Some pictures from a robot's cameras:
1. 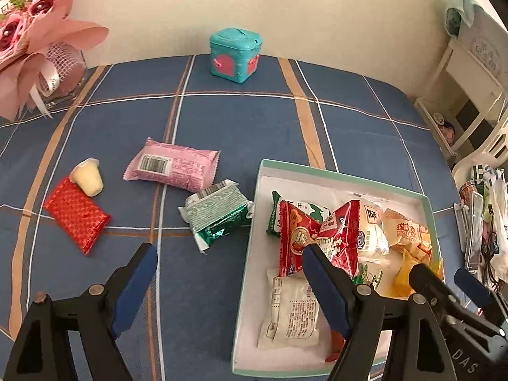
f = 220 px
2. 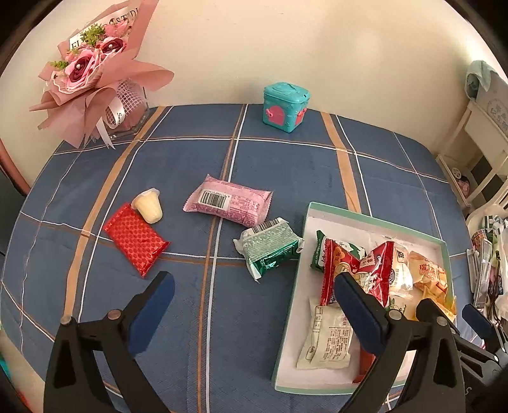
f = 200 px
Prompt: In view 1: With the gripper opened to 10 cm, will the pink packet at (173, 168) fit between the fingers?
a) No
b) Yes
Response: b) Yes

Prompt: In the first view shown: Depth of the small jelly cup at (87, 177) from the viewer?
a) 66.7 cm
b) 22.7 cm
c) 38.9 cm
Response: b) 22.7 cm

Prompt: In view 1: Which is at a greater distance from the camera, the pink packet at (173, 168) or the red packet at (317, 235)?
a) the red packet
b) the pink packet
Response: b) the pink packet

